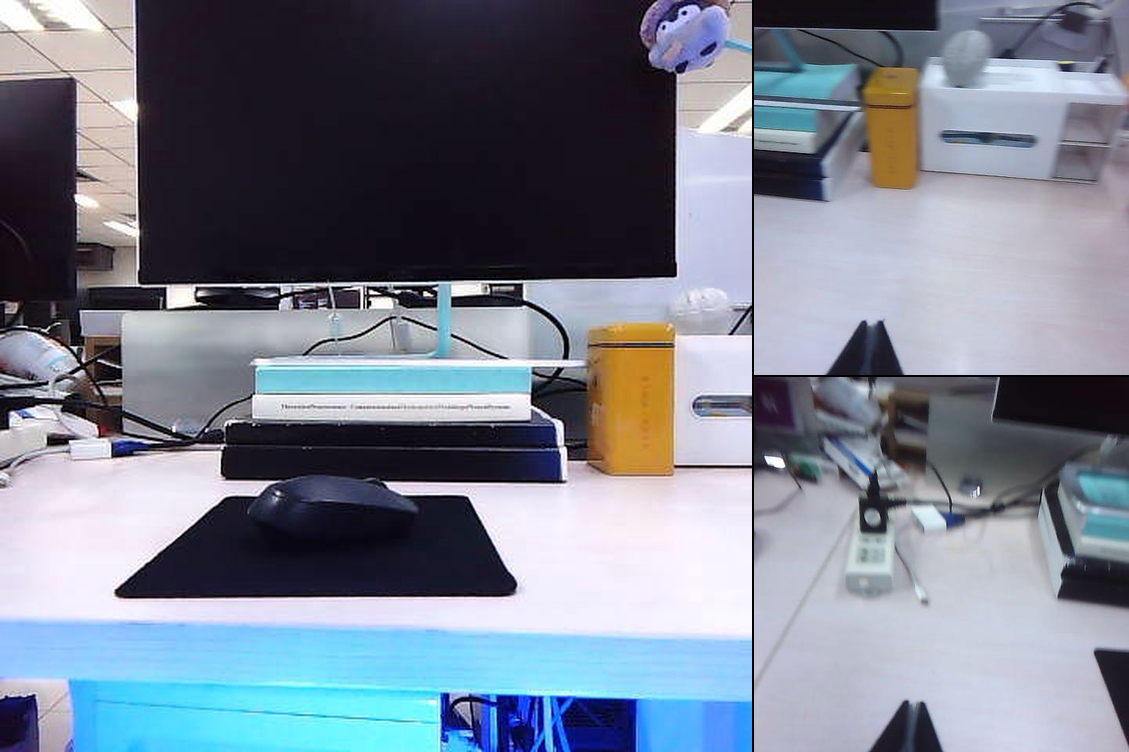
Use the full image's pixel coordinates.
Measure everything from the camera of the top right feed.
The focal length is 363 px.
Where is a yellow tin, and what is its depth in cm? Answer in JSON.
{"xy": [890, 127], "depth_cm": 42.9}
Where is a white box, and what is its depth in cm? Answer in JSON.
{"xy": [1021, 123], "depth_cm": 44.3}
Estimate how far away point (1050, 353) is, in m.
0.29
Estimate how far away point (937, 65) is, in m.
0.51
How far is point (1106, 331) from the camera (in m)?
0.30
